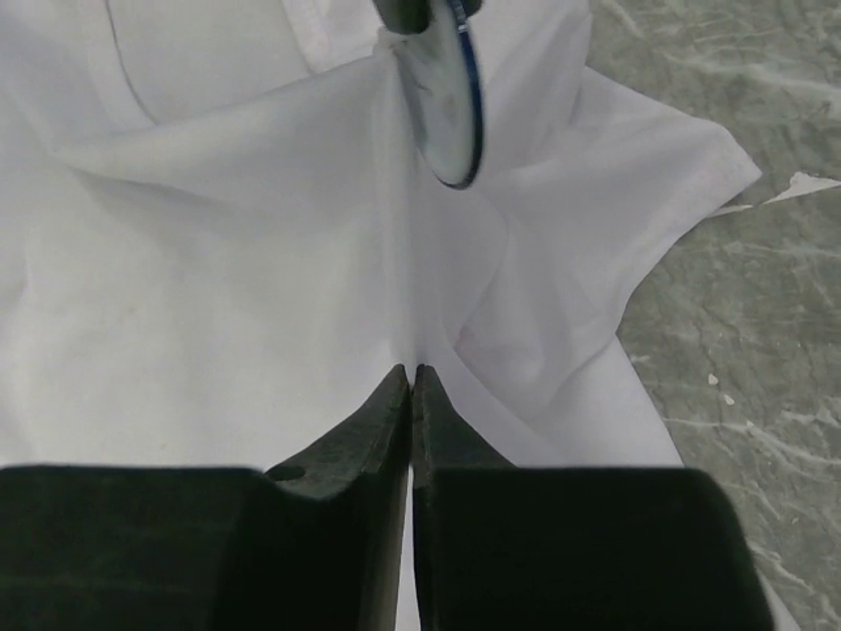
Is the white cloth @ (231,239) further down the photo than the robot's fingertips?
no

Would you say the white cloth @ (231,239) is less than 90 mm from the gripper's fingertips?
no

